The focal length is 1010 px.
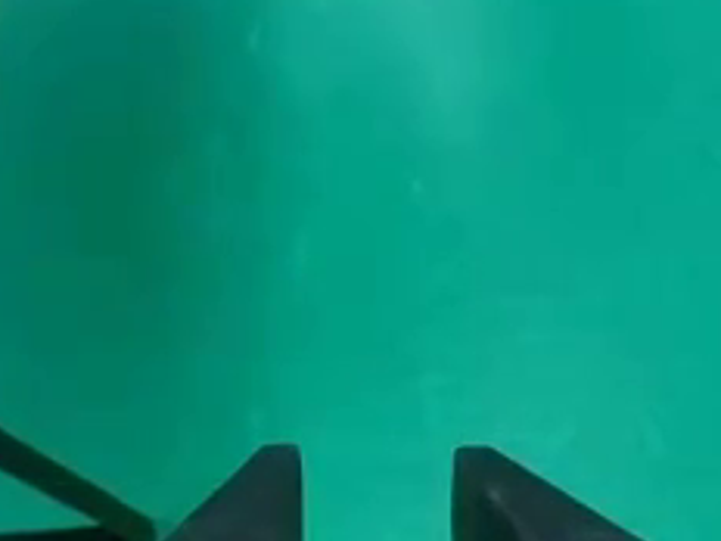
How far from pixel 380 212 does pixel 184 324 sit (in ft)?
0.290

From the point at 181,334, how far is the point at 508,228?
0.433ft

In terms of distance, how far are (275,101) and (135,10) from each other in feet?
0.317

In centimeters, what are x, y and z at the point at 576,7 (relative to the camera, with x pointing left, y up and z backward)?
(-8.5, 10.4, -41.7)

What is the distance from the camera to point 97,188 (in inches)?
17.12

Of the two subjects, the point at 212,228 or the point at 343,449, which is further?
the point at 212,228

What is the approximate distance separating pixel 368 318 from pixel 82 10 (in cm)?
22.5

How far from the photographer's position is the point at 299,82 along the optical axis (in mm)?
433

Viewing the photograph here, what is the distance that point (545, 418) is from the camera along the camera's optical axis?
0.347 m

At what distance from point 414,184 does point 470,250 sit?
0.037m

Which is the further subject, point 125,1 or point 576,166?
point 125,1

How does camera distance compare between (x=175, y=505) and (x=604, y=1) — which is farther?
(x=604, y=1)

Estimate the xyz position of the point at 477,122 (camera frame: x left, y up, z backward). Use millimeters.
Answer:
(-45, 57, -404)

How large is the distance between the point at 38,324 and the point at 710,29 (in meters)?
0.290

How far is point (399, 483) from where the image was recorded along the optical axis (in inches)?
13.70

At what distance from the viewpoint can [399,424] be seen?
357mm

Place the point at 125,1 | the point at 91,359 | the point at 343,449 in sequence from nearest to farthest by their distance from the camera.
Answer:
the point at 343,449 → the point at 91,359 → the point at 125,1

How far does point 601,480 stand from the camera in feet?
1.092

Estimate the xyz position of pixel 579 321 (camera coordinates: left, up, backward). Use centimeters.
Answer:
(-7.6, -1.8, -35.8)

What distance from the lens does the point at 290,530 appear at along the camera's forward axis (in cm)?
8.4

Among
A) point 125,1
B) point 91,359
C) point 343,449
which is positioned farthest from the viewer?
point 125,1

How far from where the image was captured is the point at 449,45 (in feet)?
1.390

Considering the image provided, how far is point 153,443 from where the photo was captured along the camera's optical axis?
0.376m
